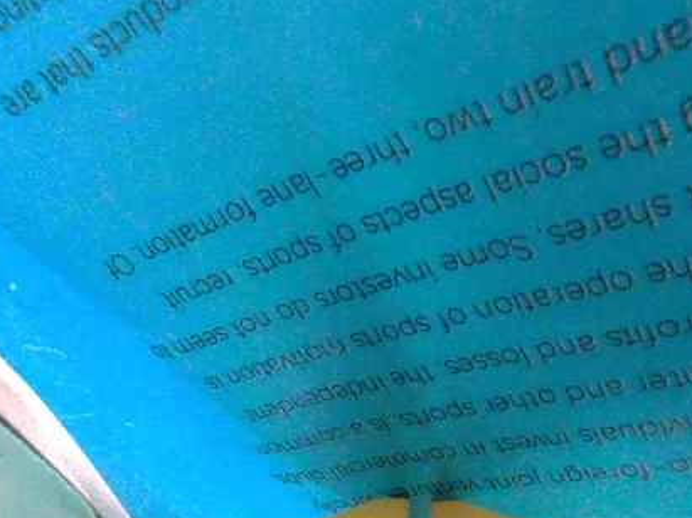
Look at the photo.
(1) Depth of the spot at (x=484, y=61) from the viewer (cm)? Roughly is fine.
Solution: about 6 centimeters
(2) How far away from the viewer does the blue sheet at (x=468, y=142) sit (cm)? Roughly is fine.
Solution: about 6 centimeters
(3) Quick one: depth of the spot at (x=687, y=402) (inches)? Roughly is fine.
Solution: about 3 inches
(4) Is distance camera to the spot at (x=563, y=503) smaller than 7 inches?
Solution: yes
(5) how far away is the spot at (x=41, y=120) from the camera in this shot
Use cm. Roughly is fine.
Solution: about 7 centimeters
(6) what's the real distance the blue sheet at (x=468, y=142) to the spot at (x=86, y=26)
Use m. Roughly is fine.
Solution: about 0.04 meters
